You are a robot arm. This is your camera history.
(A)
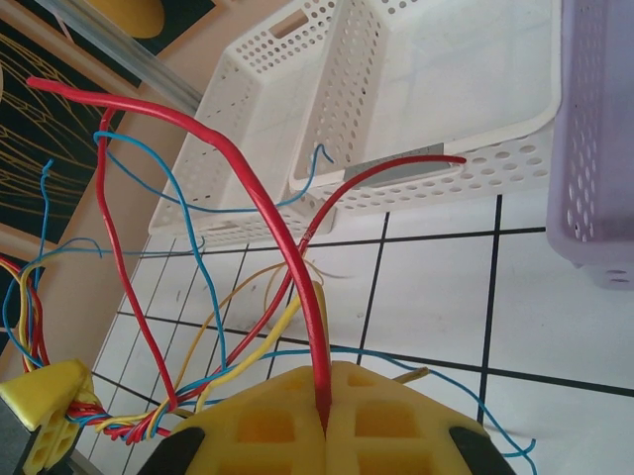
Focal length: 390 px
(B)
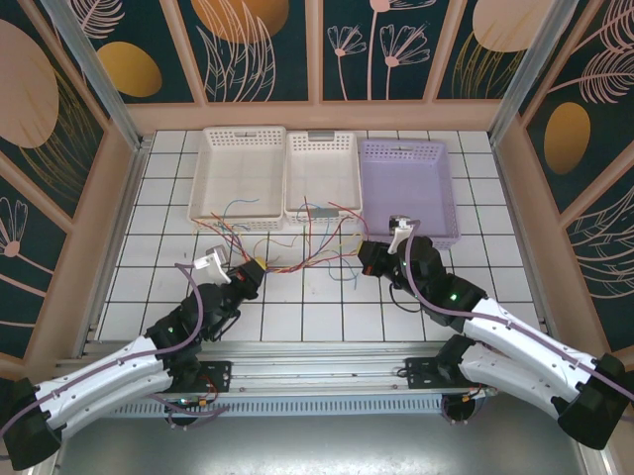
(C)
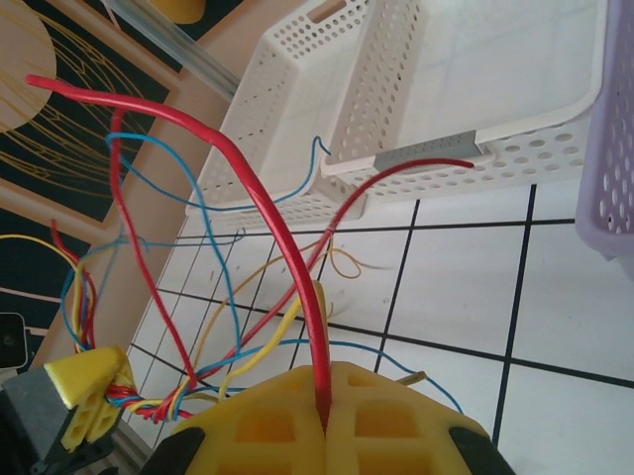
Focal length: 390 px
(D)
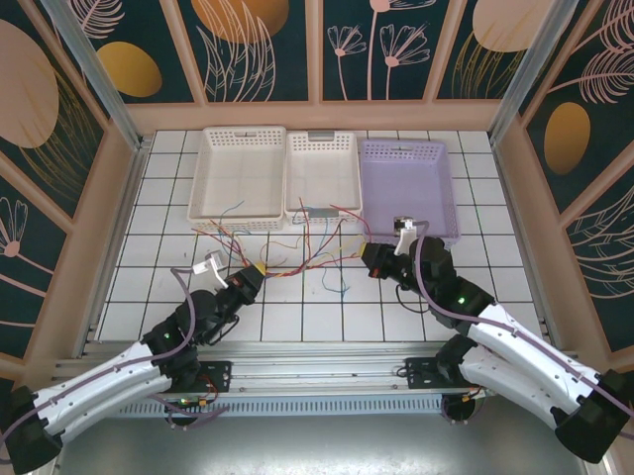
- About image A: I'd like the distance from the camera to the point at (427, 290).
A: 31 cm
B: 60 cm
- A: 31 cm
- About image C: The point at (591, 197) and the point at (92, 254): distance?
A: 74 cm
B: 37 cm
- A: 74 cm
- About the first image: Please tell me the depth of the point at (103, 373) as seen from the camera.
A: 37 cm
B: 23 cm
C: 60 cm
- C: 60 cm
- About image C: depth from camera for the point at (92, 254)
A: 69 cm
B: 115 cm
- A: 69 cm
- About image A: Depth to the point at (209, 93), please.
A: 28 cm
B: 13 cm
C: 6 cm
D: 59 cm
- D: 59 cm
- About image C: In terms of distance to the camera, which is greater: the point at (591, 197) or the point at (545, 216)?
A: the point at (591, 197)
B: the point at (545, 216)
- B: the point at (545, 216)
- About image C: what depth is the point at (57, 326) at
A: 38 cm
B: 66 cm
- B: 66 cm
